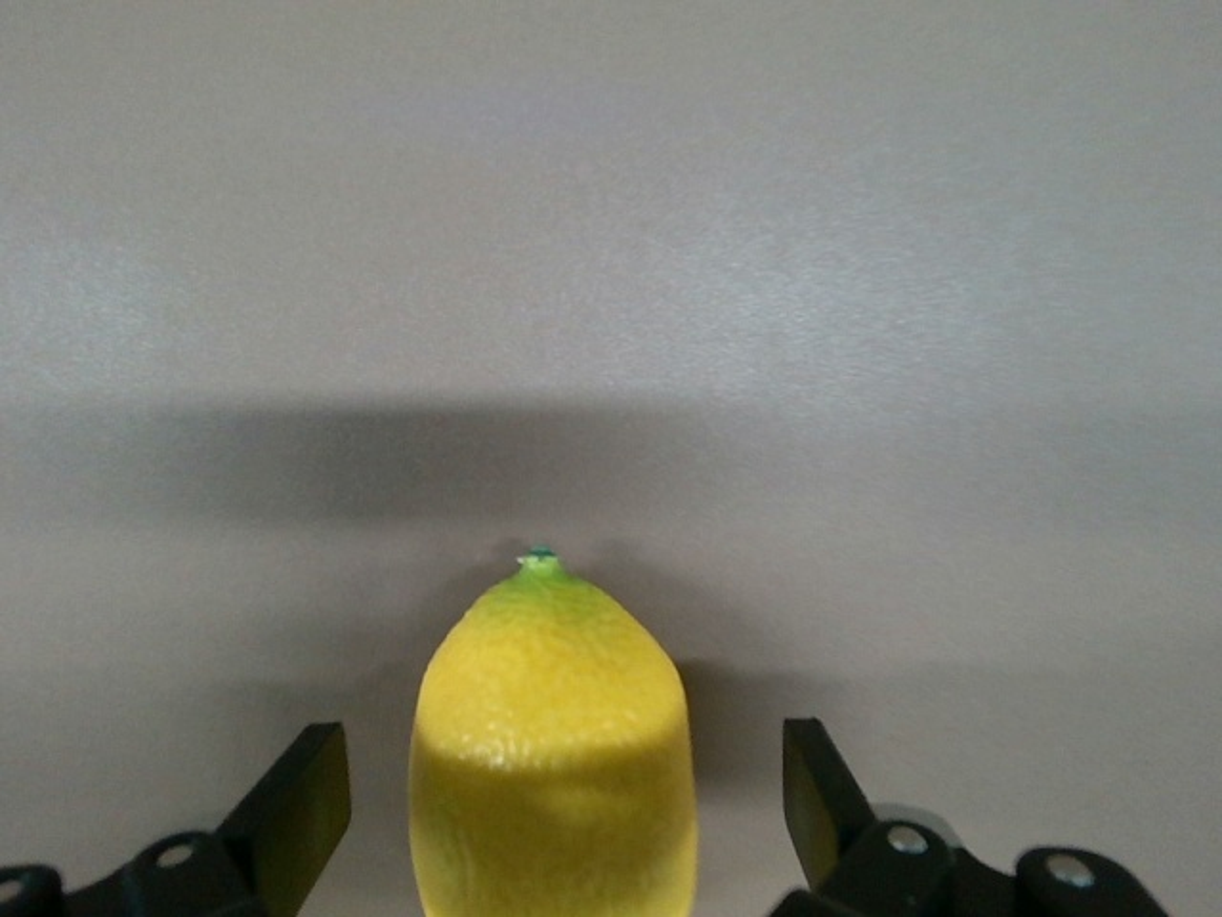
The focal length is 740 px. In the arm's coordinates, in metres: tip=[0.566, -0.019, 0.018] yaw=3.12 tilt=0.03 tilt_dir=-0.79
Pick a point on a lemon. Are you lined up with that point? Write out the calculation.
Lemon: pixel (548, 768)
Going straight down, the gripper lands at: (566, 730)
Error right in the picture ≈ 0.000 m
Error up in the picture ≈ 0.010 m (measured in the arm's xy plane; from this camera angle, the point appears below the landing spot)
Picture right, in the arm's axes = (cos(yaw), sin(yaw)) = (cos(3.12), sin(3.12)) = (-1.000, 0.022)
Picture up, in the arm's axes = (-sin(yaw), cos(yaw)) = (-0.022, -1.000)
Move = error right * picture right + error up * picture up = 0.000 * (-1.000, 0.022) + 0.010 * (-0.022, -1.000) = (0.000, -0.010) m
Goal = tip + move = (0.566, -0.019) + (0.000, -0.010) = (0.566, -0.029) m
Distance to move = sqrt(0.000^2 + (-0.010)^2) = 0.010 m
Lined up (within 0.02 m)? 0.010 < 0.02, so yes
